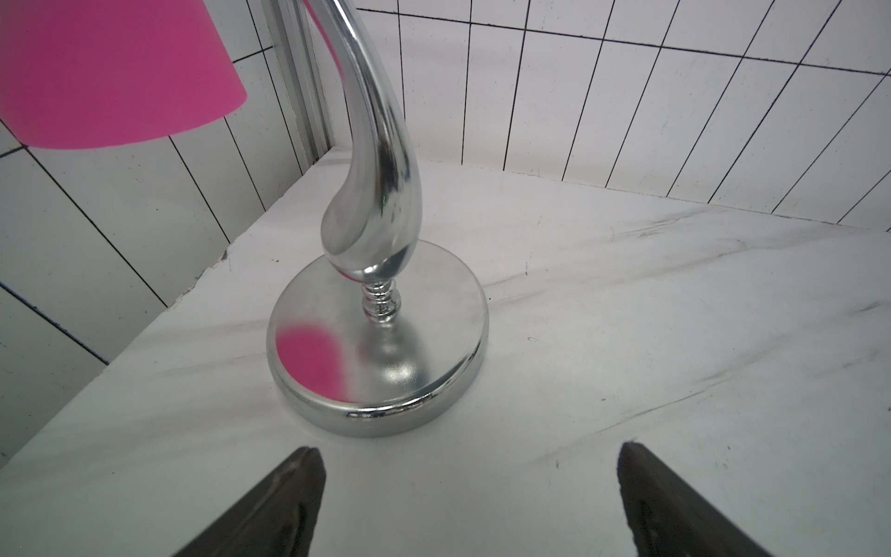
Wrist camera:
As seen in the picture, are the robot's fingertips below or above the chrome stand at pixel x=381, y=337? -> In the picture, the robot's fingertips are below the chrome stand at pixel x=381, y=337.
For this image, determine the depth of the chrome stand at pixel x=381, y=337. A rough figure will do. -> 20 cm.
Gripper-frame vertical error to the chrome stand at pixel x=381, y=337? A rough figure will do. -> Move 3 cm down.
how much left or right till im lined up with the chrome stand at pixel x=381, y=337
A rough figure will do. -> It comes to 5 cm to the left.
